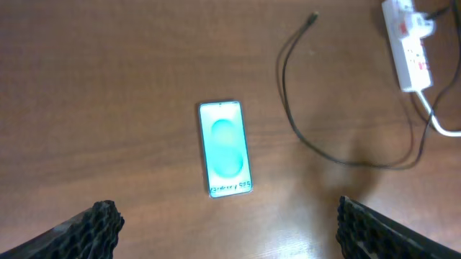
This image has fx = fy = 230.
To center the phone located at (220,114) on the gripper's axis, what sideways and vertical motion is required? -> The gripper should go 0.7 inches left and 2.8 inches down.
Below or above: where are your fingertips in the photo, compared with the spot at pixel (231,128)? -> In the photo, the fingertips are below the spot at pixel (231,128).
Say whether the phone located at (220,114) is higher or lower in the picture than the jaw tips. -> In the picture, the phone located at (220,114) appears higher than the jaw tips.
